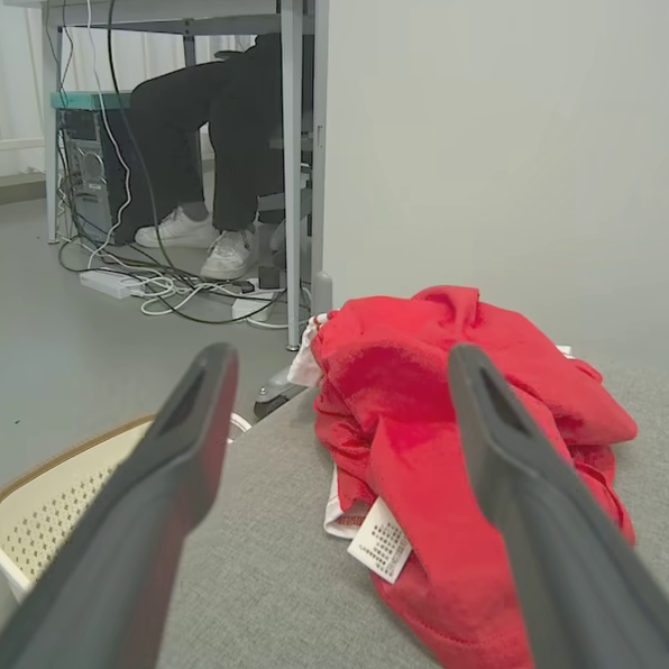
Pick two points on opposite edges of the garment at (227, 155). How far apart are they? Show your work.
Physical size ≈ 50.9 cm
Endpoints: (199, 65), (249, 226)
Apparent size = √((249 − 199)² + (226 − 65)²) = 169 px
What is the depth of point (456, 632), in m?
0.223
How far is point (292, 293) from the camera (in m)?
1.222
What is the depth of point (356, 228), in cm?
97.2
